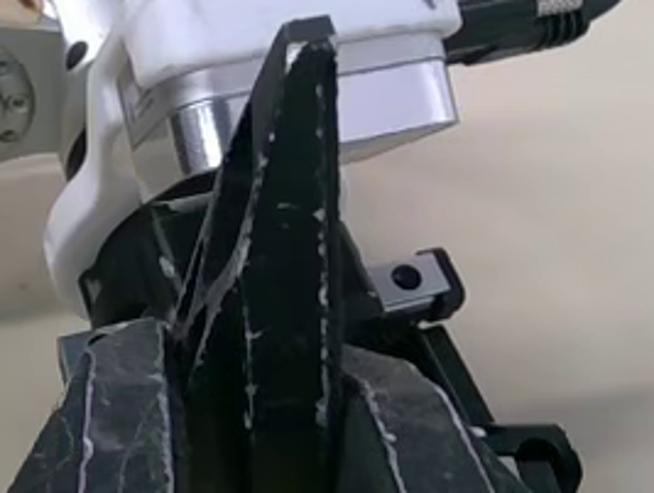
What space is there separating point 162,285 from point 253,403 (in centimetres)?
8.4

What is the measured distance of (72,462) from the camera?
0.218ft

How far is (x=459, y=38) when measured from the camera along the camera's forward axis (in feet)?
0.489

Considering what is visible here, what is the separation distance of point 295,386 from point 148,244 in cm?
9.0

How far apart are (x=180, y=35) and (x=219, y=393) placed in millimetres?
67

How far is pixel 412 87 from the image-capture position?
0.136 metres

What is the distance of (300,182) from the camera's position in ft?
0.249

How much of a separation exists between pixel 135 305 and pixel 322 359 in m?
0.094

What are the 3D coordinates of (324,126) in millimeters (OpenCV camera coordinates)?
(0, -9, 77)

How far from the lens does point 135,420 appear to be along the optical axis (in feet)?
0.229

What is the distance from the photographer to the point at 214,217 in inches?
3.29

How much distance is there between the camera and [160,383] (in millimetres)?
74

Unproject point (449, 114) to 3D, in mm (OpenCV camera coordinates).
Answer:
(17, -18, 138)

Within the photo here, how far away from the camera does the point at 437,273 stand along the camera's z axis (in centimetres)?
17.3

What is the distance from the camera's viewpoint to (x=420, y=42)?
136mm

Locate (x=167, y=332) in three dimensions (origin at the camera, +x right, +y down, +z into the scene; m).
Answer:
(-0.013, 0.007, 0.081)
